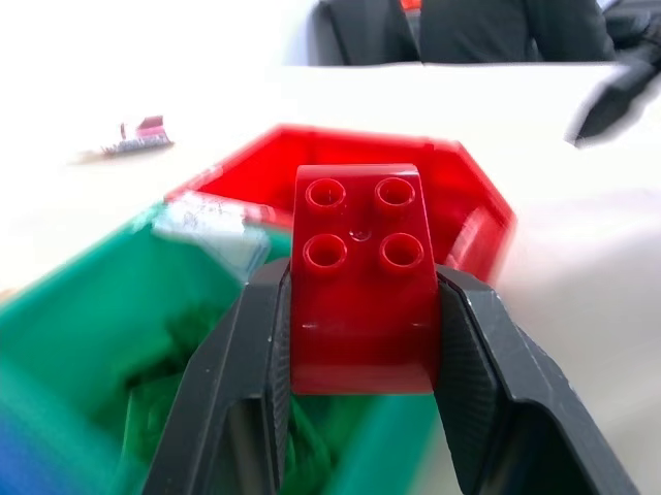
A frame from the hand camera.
Work out how far the red bin at (464,197) is from the camera's viewpoint.
A. 120.6 cm
B. 56.4 cm
C. 26.4 cm
D. 257.6 cm
Answer:
C
Please compare point (596,116) and point (416,237) and say which is nearer to the camera.
A. point (596,116)
B. point (416,237)
Answer:
B
farther from camera: point (210,203) or the block at (363,277)?
A. the block at (363,277)
B. point (210,203)
Answer:
B
